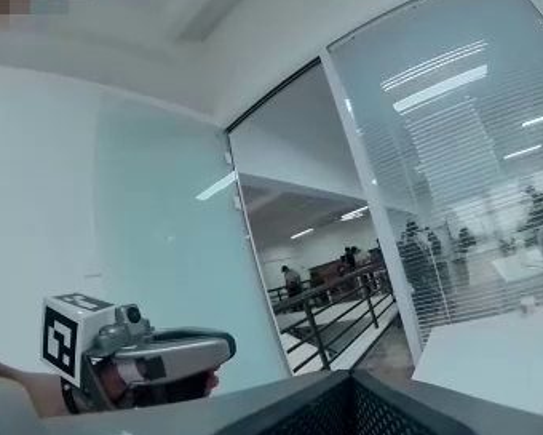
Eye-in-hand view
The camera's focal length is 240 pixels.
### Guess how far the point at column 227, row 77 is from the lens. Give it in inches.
73.1 inches or so.

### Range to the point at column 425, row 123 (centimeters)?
I'd estimate 89.1 centimeters.

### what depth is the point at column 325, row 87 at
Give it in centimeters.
Approximately 151.9 centimeters.

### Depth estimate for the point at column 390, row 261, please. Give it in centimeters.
Somewhere near 96.3 centimeters.

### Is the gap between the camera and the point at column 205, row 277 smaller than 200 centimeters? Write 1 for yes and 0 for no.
1

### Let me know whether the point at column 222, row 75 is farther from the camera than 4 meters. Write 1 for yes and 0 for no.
0

